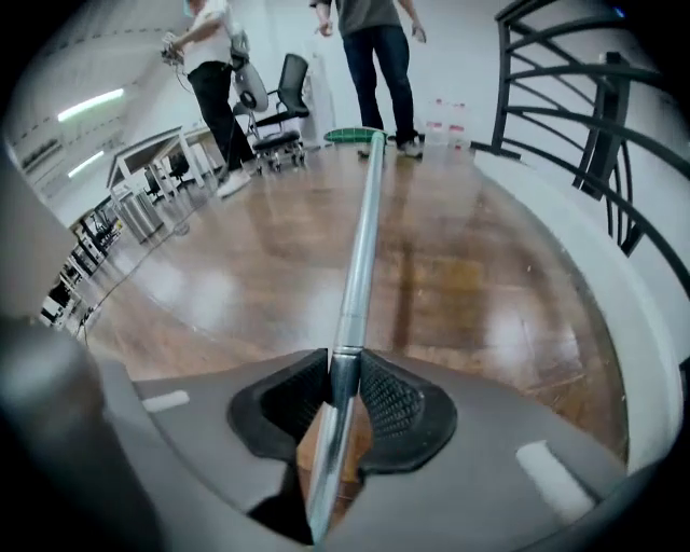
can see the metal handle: YES
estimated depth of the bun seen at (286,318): can't see any bun
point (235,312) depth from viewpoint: 26.6 cm
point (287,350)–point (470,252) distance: 39.5 cm
